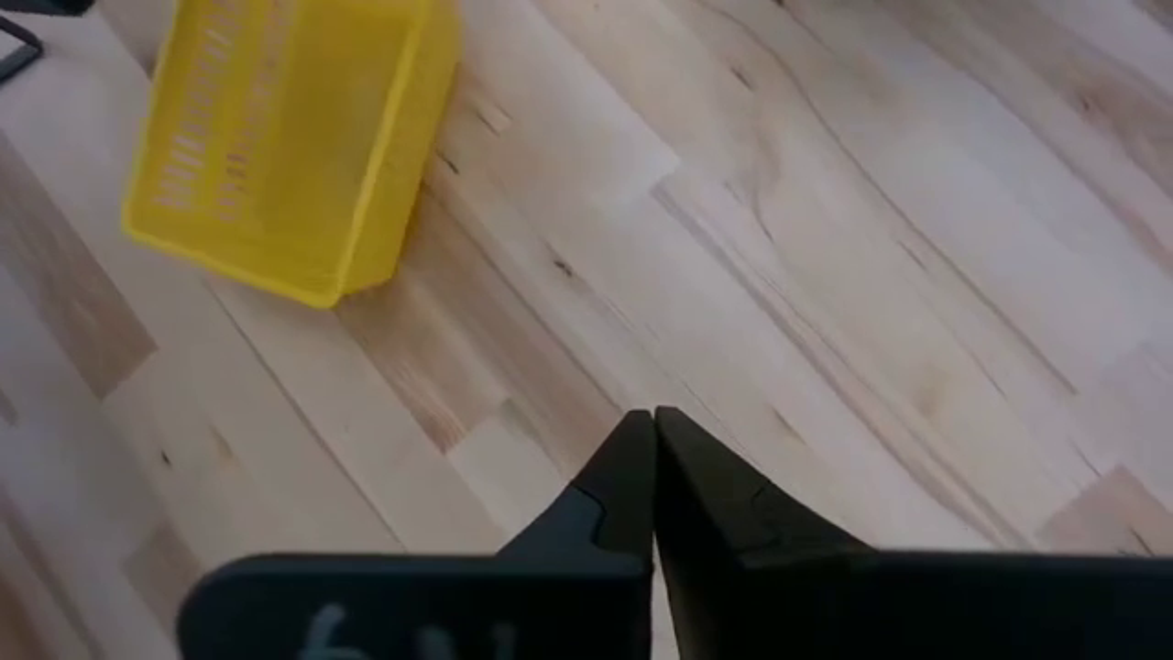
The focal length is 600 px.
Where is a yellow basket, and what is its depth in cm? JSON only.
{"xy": [303, 83], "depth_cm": 30.6}
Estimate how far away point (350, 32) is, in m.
0.303
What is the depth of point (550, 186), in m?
0.282
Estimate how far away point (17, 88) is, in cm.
33.8
